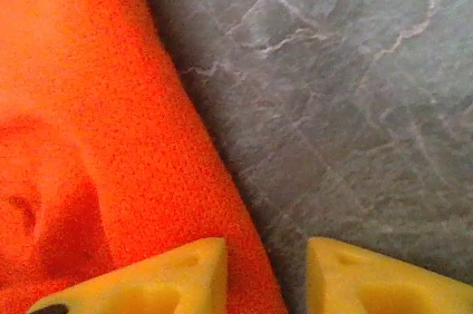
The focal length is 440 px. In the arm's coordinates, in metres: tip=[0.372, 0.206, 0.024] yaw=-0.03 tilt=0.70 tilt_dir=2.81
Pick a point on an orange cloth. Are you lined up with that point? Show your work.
Orange cloth: pixel (57, 138)
Where the gripper would land, going straight down: (271, 254)
Error right in the image ≈ -0.066 m
Error up in the image ≈ 0.014 m
Image right, in the arm's axes = (cos(yaw), sin(yaw)) = (cos(-0.03), sin(-0.03)) = (1.000, -0.030)
Image up, in the arm's axes = (-sin(yaw), cos(yaw)) = (0.030, 1.000)
Move = error right × image right + error up × image up = -0.066 × (1.000, -0.030) + 0.014 × (0.030, 1.000) = (-0.066, 0.016) m
New position = tip + move = (0.372, 0.206) + (-0.066, 0.016) = (0.306, 0.222) m
Distance to move = √((-0.066)² + 0.016²) = 0.068 m
Lined up (within 0.02 m)? 0.068 ≥ 0.02, so no
